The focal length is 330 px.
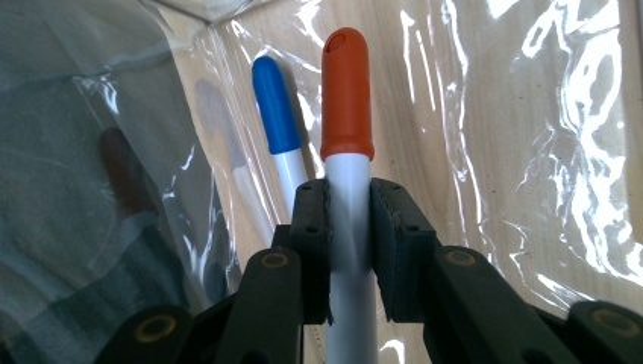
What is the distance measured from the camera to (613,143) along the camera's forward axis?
14.5 cm

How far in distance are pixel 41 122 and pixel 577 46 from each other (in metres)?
0.272

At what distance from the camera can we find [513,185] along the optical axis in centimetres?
15.8

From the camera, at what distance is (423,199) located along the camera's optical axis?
16.8cm

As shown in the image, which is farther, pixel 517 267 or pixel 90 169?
pixel 90 169

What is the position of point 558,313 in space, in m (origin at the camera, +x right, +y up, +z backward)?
(0.123, -0.067, -0.168)

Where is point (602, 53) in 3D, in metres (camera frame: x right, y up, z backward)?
(0.120, 0.055, -0.138)

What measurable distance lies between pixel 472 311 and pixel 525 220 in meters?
0.128

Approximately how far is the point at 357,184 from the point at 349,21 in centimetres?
9.2

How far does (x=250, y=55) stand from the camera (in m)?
0.168

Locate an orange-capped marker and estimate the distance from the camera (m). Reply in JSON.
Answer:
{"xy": [348, 114], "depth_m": 0.112}

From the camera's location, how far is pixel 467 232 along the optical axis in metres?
0.167

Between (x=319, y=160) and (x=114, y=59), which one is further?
(x=114, y=59)

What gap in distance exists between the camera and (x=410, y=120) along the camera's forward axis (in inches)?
6.30

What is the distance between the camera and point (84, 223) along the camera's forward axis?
188 millimetres

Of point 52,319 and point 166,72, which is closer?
point 52,319

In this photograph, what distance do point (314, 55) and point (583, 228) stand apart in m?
0.154

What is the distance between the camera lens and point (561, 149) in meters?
0.150
